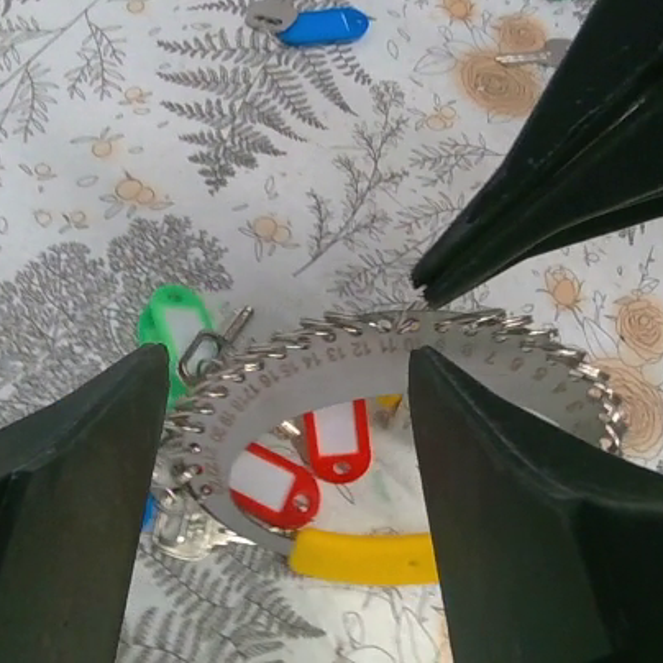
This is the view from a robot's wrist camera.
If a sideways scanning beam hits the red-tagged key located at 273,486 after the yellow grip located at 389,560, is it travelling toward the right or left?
left
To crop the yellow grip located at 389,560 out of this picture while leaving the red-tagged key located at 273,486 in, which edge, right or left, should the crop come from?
right
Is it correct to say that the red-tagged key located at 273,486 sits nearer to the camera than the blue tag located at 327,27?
yes
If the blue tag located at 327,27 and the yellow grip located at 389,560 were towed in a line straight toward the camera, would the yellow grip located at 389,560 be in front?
yes
